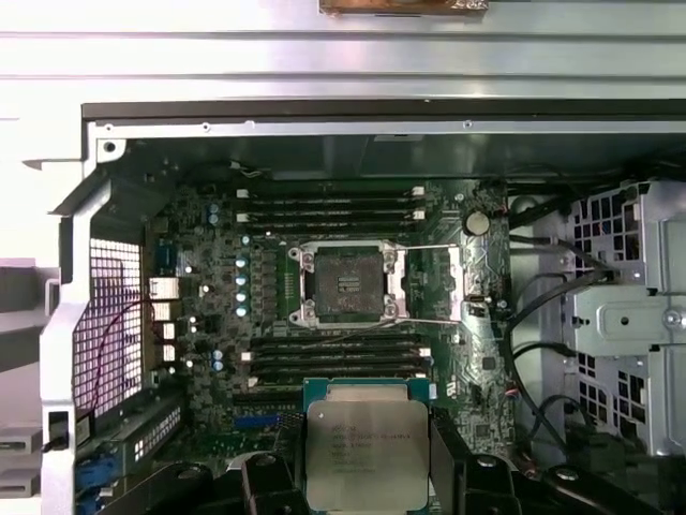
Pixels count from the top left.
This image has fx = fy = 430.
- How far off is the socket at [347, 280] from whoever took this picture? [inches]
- I'd estimate 14.5 inches.
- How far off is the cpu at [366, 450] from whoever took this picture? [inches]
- I'd estimate 5.8 inches.
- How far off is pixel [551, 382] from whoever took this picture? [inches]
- I'd estimate 15.2 inches.
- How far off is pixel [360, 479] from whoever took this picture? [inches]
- I'd estimate 5.8 inches.
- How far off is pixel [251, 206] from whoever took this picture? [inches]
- I'd estimate 14.2 inches.
